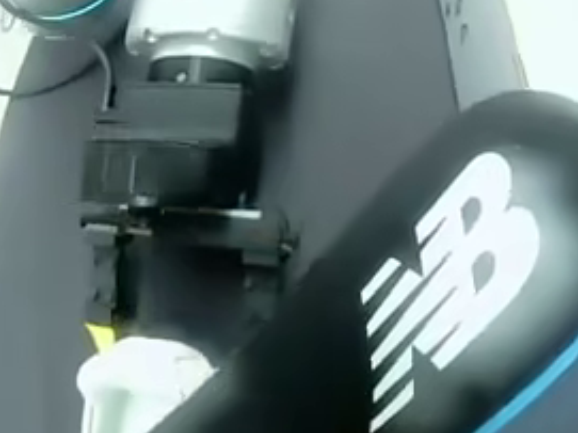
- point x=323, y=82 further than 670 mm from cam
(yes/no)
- No
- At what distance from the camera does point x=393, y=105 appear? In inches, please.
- ~13 in
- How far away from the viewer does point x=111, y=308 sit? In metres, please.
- ~0.26 m
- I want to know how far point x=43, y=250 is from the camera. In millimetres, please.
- ~319 mm
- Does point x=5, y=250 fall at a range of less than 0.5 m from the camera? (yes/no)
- Yes
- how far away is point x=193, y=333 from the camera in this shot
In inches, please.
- ~12 in
